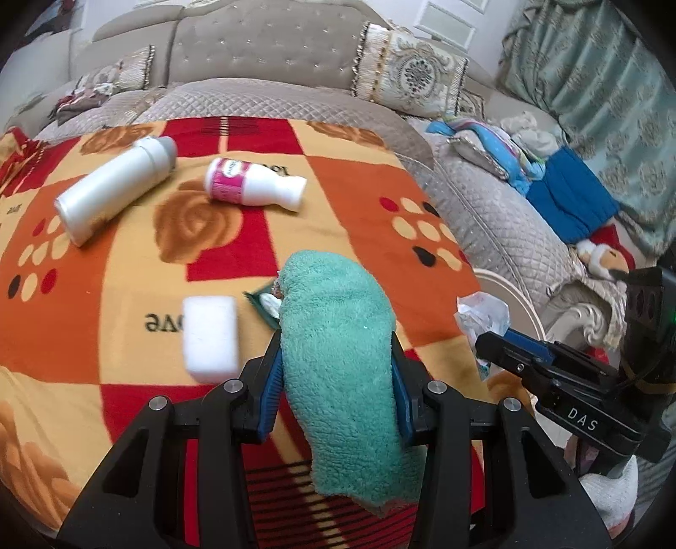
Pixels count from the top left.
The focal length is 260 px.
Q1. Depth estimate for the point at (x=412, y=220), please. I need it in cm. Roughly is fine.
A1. The point at (x=412, y=220) sits about 34cm away.

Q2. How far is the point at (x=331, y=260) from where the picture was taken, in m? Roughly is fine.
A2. 0.13m or so.

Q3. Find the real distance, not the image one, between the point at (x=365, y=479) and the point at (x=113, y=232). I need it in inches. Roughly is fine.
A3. Roughly 12in.

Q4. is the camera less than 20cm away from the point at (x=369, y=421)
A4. Yes

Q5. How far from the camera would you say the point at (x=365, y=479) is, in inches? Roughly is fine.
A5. Looks like 3in.

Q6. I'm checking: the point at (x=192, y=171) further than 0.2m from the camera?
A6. Yes

